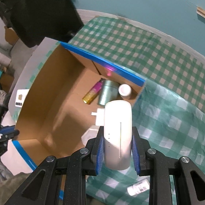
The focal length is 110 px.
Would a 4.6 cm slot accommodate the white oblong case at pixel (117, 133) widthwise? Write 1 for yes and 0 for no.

1

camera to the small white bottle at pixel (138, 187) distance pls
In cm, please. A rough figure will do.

22 cm

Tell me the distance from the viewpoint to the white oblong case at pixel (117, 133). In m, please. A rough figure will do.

0.10 m

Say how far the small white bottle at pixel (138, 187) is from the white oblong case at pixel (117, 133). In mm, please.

229 mm

